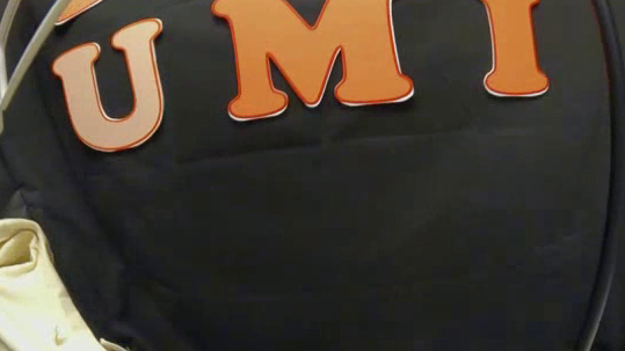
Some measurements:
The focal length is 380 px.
Prompt: How far is the point at (277, 2) from where the picture was taken? No need to be exact. Reply in plain English.
Response: The image puts the point at (277, 2) at a depth of 25 in.

Prompt: Need depth of the point at (241, 271) from the camera. No need to be exact. Reply in plain English.
Response: The camera's distance to the point at (241, 271) comes out to 29 in.

Prompt: What is the direct line distance between the thin black rail at (618, 150) and the point at (241, 271)? No need to be exact. Reply in plain English.
Response: Going straight from the thin black rail at (618, 150) to the point at (241, 271) covers 27 in.

